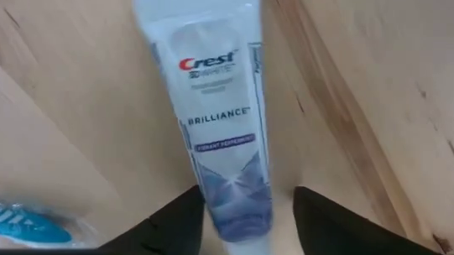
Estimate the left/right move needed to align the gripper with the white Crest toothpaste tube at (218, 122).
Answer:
left: 13 millimeters
